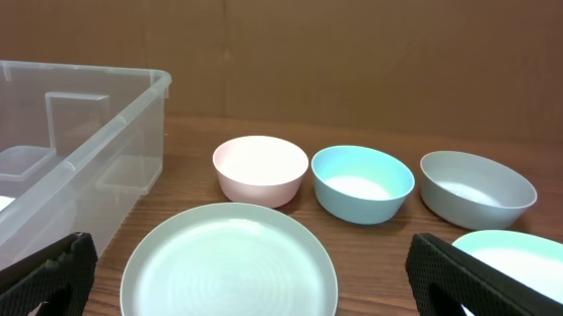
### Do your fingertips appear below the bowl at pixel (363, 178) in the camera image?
Yes

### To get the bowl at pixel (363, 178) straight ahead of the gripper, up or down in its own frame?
Down

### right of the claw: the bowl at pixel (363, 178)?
Yes

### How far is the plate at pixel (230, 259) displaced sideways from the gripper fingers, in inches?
Left 0.7 in

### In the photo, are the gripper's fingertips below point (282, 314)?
No

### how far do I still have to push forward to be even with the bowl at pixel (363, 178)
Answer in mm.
Around 310 mm

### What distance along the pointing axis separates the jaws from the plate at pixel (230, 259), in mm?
Around 172 mm

